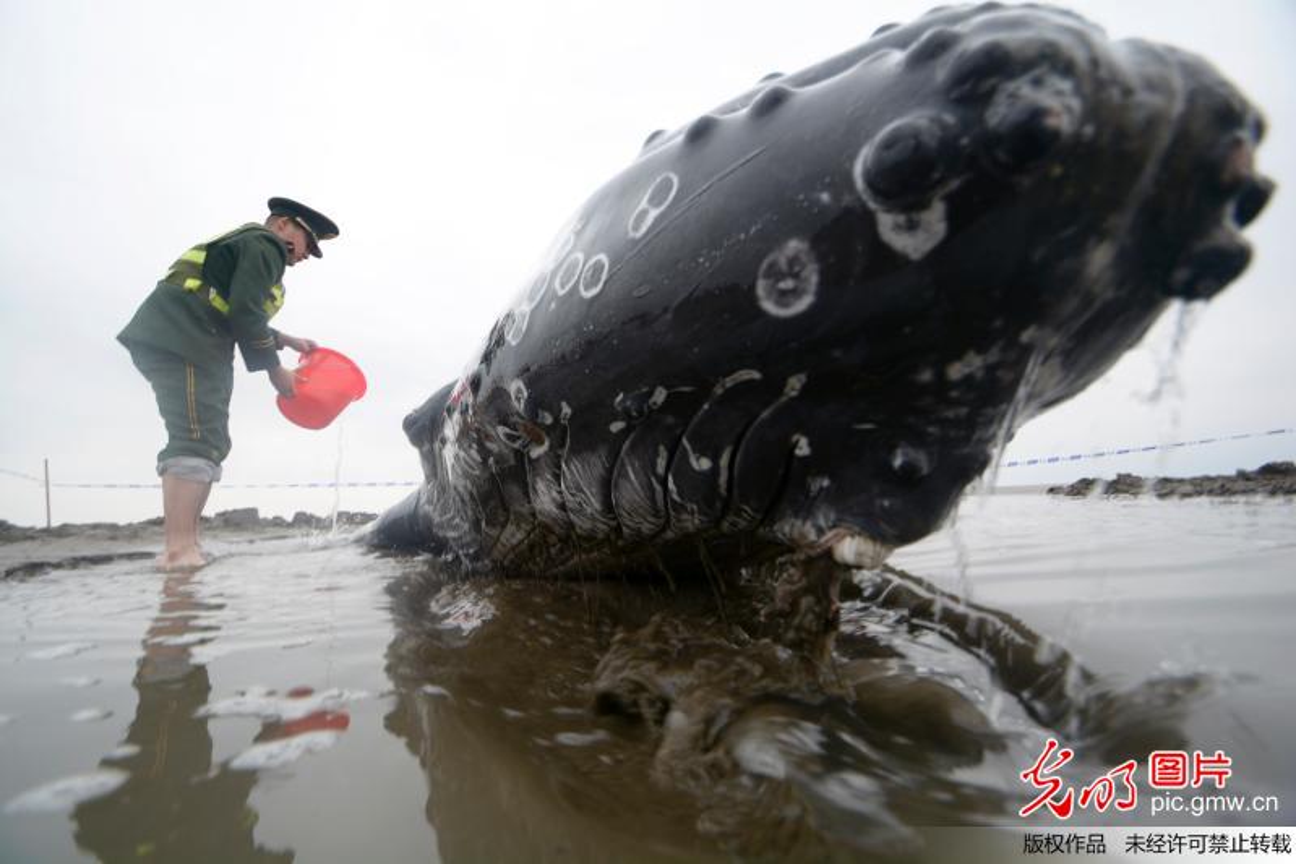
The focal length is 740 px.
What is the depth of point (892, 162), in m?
1.057
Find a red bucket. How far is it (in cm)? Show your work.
Location: (323, 389)
Edges: (292, 420), (349, 360)
Size in the image = sqrt((349 - 292)^2 + (420 - 360)^2) = 83 px
Physical size ≈ 34.6 cm
Distance from the camera = focal length * physical size / size in the image = 740 * 34.6 / 83 = 308.5 cm
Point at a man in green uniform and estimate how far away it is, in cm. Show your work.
Location: (205, 350)
Edges: (159, 564), (273, 198)
Size in the image = sqrt((273 - 159)^2 + (564 - 198)^2) = 383 px
Physical size ≈ 153.5 cm
Distance from the camera = focal length * physical size / size in the image = 740 * 153.5 / 383 = 296.6 cm
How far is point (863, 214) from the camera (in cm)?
108.9
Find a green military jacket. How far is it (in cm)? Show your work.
Location: (218, 302)
Edges: (128, 347), (286, 255)
Size in the image = sqrt((286 - 128)^2 + (347 - 255)^2) = 183 px
Physical size ≈ 72.7 cm
Distance from the camera = focal length * physical size / size in the image = 740 * 72.7 / 183 = 294.0 cm
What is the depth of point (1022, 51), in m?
1.021
